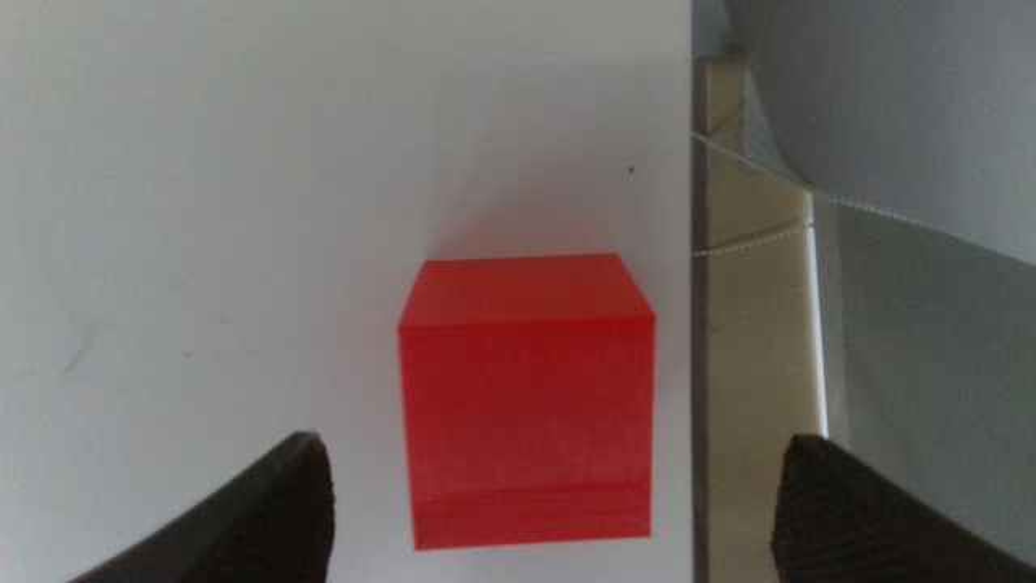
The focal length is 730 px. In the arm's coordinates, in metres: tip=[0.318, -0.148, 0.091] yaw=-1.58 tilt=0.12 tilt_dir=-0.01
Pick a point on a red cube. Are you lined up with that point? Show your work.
Red cube: pixel (526, 397)
Going straight down, the gripper lands at: (552, 418)
Offset right in the picture ~ -0.005 m
Offset up in the picture ~ 0.004 m
Picture right, in the arm's axes = (cos(yaw), sin(yaw)) = (cos(-1.58), sin(-1.58)) = (-0.009, -1.000)
Picture up, in the arm's axes = (-sin(yaw), cos(yaw)) = (1.000, -0.009)
Move = offset right * picture right + offset up * picture up = -0.005 * (-0.009, -1.000) + 0.004 * (1.000, -0.009) = (0.004, 0.005) m
Goal = tip + move = (0.318, -0.148) + (0.004, 0.005) = (0.322, -0.143) m
Distance to move = sqrt(0.004**2 + 0.005**2) = 0.006 m
Lined up (within 0.02 m)? 0.006 < 0.02, so yes
